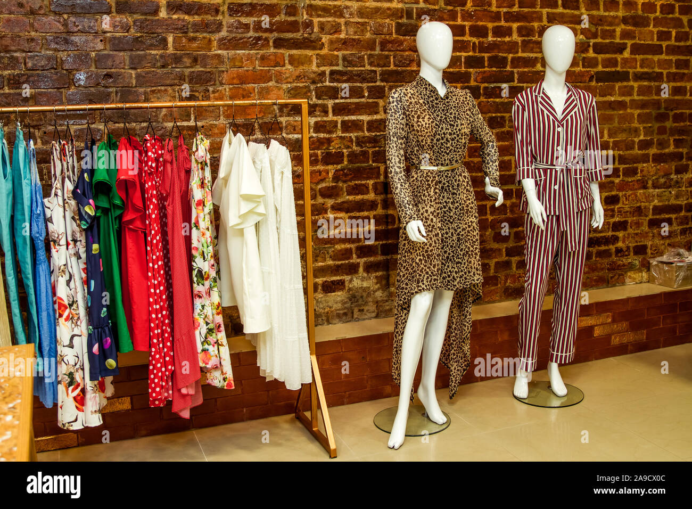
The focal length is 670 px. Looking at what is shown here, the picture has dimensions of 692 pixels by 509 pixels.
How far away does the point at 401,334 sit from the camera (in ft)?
10.1

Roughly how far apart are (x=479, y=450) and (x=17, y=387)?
189cm

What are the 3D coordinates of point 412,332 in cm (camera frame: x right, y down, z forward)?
(29, 34, 296)

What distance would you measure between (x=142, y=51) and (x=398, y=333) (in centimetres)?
177

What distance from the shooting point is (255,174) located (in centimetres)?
267

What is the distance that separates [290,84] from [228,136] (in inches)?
30.6

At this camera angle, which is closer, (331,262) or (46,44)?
(46,44)

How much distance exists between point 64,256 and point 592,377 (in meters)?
2.80

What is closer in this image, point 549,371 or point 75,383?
point 75,383

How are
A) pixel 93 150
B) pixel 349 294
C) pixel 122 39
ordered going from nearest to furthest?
pixel 93 150
pixel 122 39
pixel 349 294

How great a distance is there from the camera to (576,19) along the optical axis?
403 cm

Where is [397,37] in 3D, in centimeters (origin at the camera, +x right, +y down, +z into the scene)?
(28, -116, 359)

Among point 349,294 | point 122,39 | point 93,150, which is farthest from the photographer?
point 349,294

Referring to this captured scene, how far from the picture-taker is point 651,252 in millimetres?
4406

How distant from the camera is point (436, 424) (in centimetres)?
315

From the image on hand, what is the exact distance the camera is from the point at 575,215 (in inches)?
129

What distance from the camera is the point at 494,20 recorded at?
3.81 m

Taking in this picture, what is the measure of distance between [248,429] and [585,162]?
2094mm

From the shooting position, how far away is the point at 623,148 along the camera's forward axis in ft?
13.9

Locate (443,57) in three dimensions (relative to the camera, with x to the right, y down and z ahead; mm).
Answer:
(405, -821, 2801)

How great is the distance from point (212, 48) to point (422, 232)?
55.5 inches

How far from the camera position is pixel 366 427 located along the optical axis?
317cm

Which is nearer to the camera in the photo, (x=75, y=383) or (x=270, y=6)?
(x=75, y=383)
